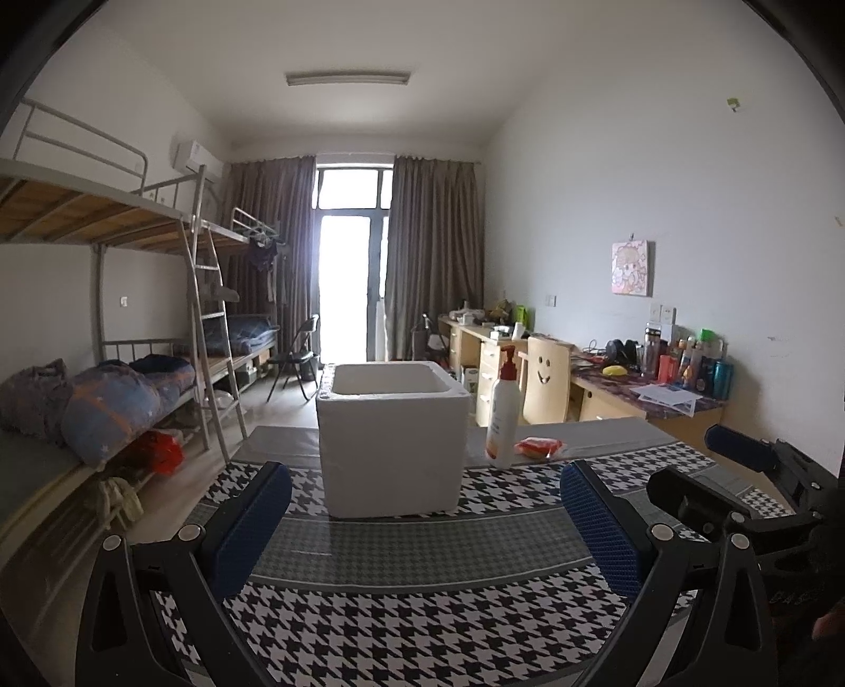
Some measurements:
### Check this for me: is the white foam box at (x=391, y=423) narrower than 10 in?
yes

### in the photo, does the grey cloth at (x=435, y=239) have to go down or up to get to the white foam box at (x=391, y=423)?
down

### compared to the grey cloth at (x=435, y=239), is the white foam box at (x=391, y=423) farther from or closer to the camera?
closer

